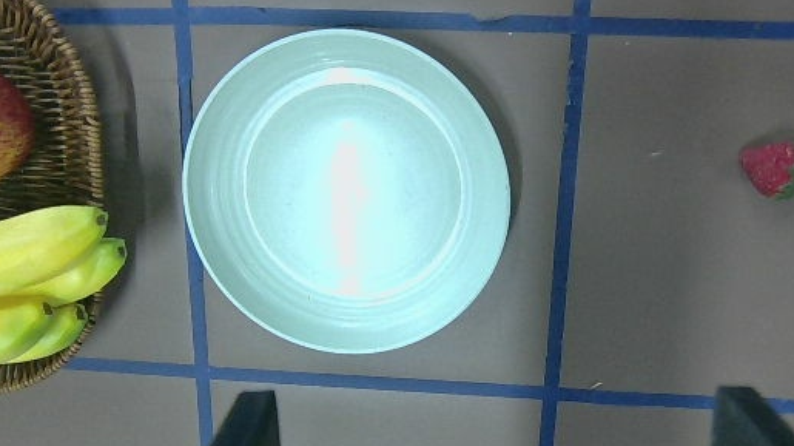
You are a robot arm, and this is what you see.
**Would moving the strawberry seen at (774,167) left or right bring it to the horizontal centre of the image?**
left

**What should the robot do to move the strawberry seen at (774,167) to where the plate seen at (346,175) is? Give the distances along the camera's left/right, up/down and forward/back. [metres] Count right and down and forward as positive.**
[-0.247, 0.002, 0.039]

